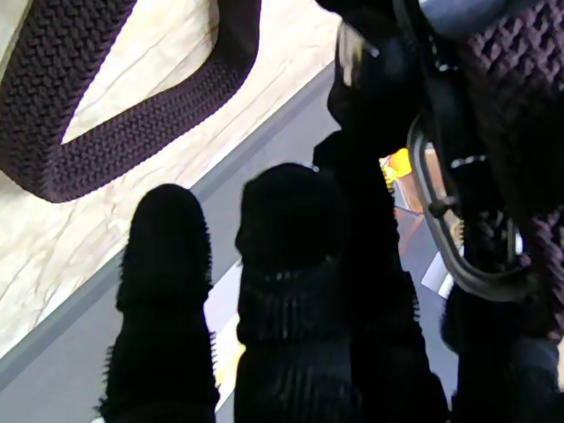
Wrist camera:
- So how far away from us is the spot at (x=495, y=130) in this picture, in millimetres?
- 100 millimetres, roughly.
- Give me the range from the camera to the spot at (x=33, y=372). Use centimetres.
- I'd say 41 centimetres.
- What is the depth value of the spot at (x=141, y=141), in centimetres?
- About 32 centimetres from the camera.
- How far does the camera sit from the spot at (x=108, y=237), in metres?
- Around 0.41 metres.
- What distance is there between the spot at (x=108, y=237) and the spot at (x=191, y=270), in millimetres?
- Close to 306 millimetres.
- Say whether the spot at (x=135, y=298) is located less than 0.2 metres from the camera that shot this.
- yes
